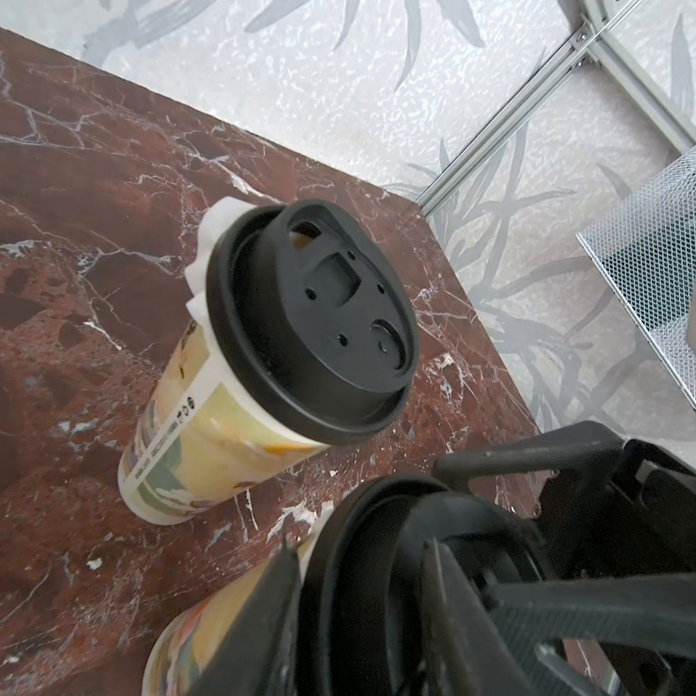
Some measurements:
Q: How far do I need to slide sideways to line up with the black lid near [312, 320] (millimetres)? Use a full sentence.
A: The left/right displacement of the black lid near [312, 320] relative to the tool tip is 14 mm to the left.
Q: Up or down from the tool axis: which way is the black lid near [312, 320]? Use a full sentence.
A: In the tool frame, the vertical direction toward the black lid near [312, 320] is up.
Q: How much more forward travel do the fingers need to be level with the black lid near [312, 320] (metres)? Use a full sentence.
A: The approach depth from the fingertips to the black lid near [312, 320] is about 0.047 m.
